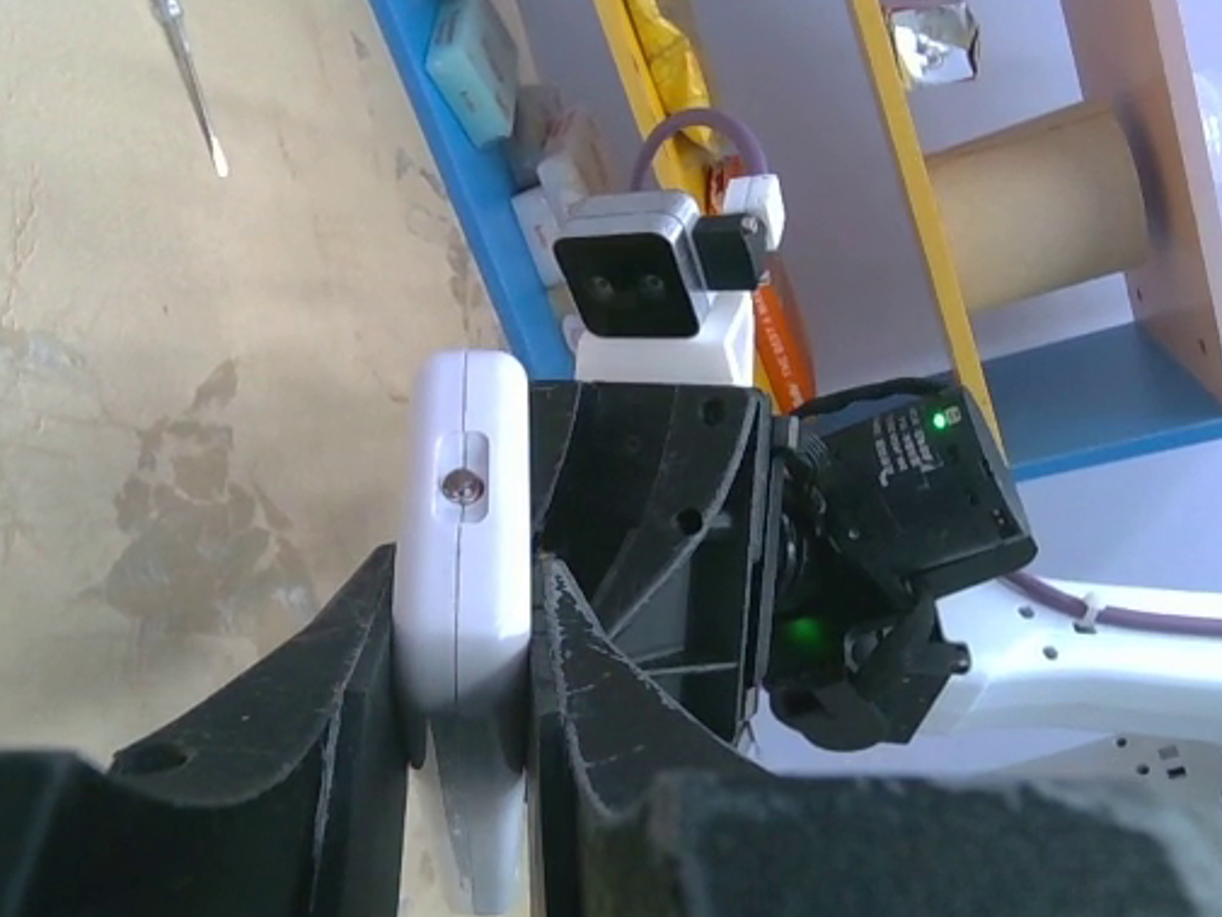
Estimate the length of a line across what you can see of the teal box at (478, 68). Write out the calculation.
Physical size ~ 8.6 cm
Endpoints: (441, 9), (512, 122)
Apparent size = sqrt((512 - 441)**2 + (122 - 9)**2) = 133 px
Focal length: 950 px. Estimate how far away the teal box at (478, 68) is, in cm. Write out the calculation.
Depth = focal length * physical size / apparent size = 950 * 8.6 / 133 = 61.4 cm
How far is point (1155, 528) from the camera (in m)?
0.76
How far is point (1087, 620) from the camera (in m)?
0.38
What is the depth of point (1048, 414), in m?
0.62
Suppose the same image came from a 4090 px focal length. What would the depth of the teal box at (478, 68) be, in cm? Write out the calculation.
Depth = focal length * physical size / apparent size = 4090 * 8.6 / 133 = 264.5 cm
